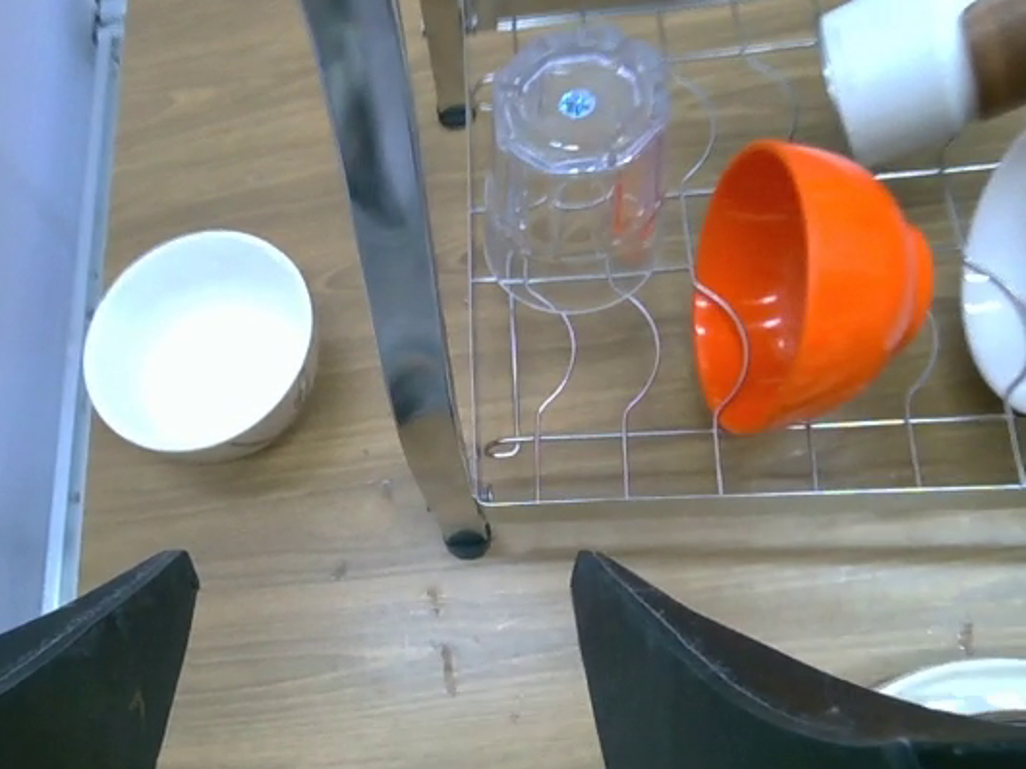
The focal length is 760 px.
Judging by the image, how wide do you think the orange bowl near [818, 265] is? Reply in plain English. The estimated width of the orange bowl near [818, 265] is 95 mm.
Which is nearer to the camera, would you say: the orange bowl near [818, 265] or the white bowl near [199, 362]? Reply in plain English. Of the orange bowl near [818, 265] and the white bowl near [199, 362], the one in front from the camera's view is the orange bowl.
